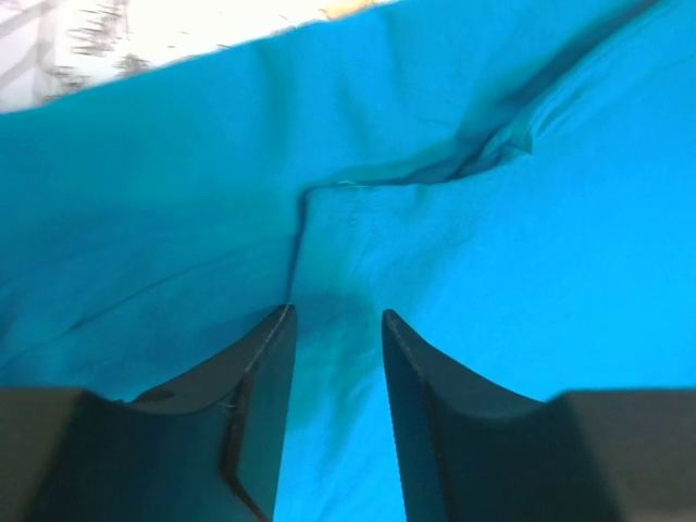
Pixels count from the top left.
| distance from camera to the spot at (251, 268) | 14.1cm |
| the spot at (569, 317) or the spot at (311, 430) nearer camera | The spot at (311, 430) |
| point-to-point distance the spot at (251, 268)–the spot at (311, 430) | 8.1cm |
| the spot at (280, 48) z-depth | 11.8cm |
